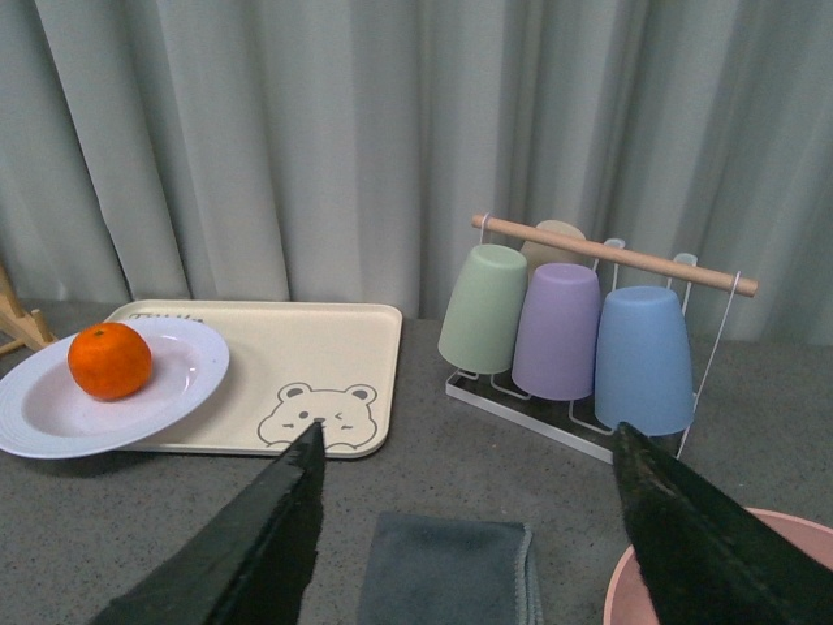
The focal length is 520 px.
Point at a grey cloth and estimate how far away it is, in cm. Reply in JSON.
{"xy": [437, 572], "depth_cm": 36.3}
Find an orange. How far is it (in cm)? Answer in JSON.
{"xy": [108, 358], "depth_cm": 50.7}
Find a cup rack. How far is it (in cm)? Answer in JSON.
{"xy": [570, 423], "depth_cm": 49.2}
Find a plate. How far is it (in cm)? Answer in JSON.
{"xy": [50, 419], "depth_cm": 50.3}
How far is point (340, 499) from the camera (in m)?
0.43
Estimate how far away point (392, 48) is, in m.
0.54
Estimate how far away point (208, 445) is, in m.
0.47
